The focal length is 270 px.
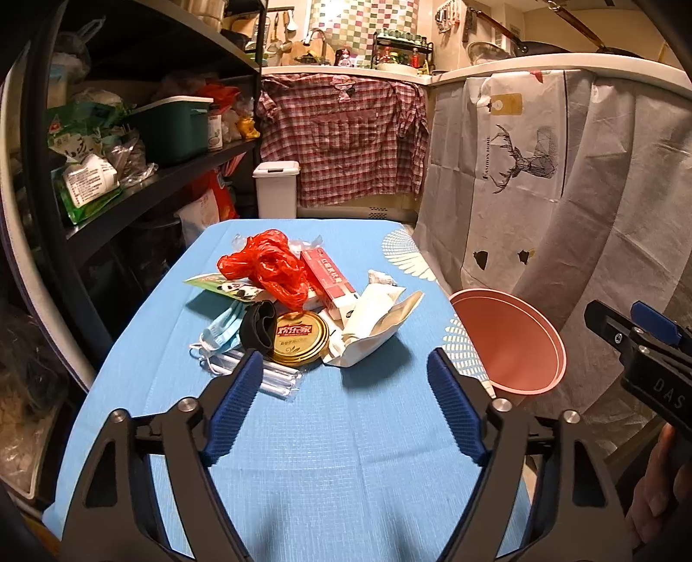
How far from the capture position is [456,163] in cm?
84.9

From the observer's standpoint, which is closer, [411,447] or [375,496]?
[375,496]

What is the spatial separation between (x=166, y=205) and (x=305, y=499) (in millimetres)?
711

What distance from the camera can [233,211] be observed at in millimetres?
977

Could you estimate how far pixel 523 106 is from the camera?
420 millimetres

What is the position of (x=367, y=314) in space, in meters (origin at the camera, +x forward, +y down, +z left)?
(0.288, 0.036, -0.023)

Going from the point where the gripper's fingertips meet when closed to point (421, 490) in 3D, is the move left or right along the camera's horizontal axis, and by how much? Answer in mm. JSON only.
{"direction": "right", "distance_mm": 63}

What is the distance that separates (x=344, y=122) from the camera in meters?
1.101

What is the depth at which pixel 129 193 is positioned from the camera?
0.995 feet

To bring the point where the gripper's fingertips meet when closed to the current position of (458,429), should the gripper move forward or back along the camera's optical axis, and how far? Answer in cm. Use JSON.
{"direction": "back", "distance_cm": 5.7}

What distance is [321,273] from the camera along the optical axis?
0.335 m

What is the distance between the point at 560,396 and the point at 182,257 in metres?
0.807

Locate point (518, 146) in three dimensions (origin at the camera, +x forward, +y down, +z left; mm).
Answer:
(480, -325, -414)

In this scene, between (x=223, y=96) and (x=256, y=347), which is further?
(x=223, y=96)

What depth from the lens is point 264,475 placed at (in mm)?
170

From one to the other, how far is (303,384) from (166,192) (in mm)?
428

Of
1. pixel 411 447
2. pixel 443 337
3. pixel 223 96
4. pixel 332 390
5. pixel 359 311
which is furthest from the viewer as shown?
pixel 223 96

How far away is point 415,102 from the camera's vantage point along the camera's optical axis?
1.033 metres

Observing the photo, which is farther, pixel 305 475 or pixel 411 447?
pixel 411 447

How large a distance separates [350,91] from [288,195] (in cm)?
58.9

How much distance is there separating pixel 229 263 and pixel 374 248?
0.283 m

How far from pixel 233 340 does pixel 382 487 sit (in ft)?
0.706

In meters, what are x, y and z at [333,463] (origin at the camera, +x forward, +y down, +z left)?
(0.187, 0.154, 0.011)

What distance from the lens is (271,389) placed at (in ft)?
0.783

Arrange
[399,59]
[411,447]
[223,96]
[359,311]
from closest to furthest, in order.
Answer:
1. [411,447]
2. [359,311]
3. [223,96]
4. [399,59]

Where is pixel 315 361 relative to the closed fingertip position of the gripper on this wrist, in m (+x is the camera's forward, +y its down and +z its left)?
(0.152, 0.052, 0.034)

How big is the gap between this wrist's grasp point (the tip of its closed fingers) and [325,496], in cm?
14.1
